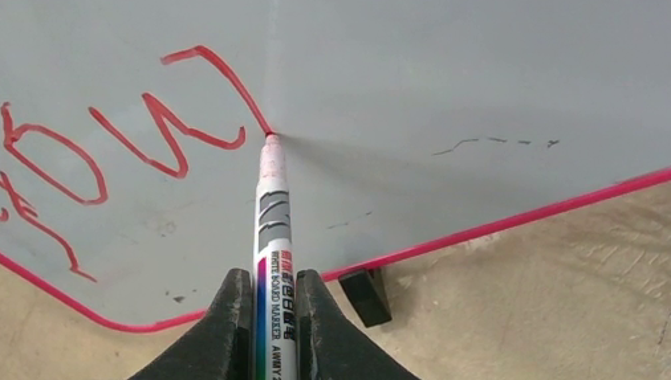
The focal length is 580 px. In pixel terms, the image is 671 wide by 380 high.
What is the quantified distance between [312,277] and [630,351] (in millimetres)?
159

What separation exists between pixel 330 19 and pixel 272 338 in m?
0.099

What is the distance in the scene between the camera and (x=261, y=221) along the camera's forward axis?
0.502 feet

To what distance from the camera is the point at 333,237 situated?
24.4 cm

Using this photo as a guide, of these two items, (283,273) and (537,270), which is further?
(537,270)

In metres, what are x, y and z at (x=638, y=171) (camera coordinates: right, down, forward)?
(0.112, -0.007, 0.224)

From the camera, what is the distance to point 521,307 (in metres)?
0.250

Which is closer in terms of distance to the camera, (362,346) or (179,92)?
(362,346)

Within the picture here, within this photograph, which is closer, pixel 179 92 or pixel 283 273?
pixel 283 273

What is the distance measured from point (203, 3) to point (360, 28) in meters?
0.046

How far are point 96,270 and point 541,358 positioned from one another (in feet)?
0.649

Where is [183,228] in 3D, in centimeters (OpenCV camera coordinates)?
(-6.4, 1.6, 23.6)

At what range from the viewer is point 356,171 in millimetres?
217

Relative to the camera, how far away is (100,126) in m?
0.193

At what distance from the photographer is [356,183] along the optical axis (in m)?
0.221

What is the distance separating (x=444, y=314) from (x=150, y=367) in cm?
18.6

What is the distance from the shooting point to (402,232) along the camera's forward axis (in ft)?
0.802

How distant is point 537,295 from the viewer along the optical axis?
0.819 feet

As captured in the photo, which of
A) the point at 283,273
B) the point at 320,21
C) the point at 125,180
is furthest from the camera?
the point at 125,180

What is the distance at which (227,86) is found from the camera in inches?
7.29

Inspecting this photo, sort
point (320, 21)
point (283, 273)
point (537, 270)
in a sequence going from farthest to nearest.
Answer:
1. point (537, 270)
2. point (320, 21)
3. point (283, 273)

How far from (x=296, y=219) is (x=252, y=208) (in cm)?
1.9

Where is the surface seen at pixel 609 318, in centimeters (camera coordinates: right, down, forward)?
(10.9, 5.2, 23.7)
